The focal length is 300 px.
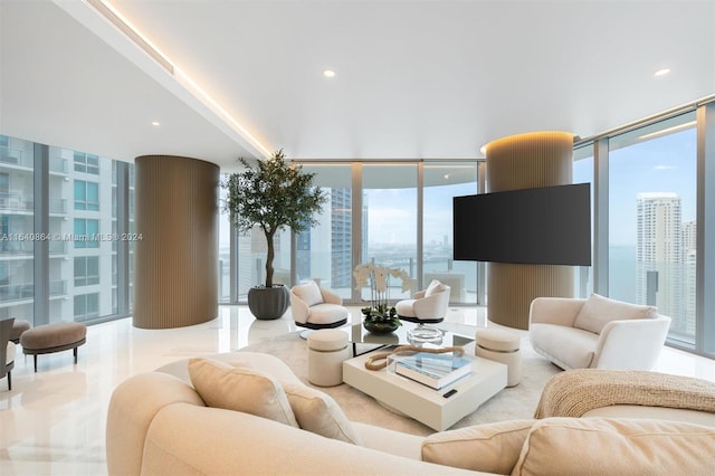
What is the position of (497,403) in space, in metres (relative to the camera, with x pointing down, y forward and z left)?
(1.30, 2.32, -1.10)

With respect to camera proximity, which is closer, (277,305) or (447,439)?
(447,439)

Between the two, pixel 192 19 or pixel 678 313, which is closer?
pixel 192 19

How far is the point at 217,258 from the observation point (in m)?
5.14

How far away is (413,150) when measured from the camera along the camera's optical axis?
202 inches

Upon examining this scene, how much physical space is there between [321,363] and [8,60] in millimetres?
3295

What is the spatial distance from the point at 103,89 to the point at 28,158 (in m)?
2.55

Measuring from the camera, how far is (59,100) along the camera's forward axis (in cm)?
274

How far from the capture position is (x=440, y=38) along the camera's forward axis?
7.61ft

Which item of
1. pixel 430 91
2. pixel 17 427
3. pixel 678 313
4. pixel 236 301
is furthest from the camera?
pixel 236 301

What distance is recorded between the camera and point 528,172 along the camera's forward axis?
4387 mm

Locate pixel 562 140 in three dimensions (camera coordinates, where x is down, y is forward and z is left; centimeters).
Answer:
(-142, 429, -298)

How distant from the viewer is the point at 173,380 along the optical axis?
107 cm

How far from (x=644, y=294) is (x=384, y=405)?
4.17 metres

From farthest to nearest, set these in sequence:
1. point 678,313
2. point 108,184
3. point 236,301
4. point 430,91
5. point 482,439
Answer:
point 236,301 > point 108,184 > point 678,313 > point 430,91 > point 482,439

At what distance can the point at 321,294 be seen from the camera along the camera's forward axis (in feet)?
14.0

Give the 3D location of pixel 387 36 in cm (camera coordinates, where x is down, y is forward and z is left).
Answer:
(-156, 229, -23)

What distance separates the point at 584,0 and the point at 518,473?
8.96ft

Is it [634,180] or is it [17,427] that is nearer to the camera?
[17,427]

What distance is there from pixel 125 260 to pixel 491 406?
18.9 feet

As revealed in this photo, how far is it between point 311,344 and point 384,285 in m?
0.90

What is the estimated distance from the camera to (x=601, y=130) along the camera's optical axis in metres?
4.10

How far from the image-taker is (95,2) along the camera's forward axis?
1975 mm
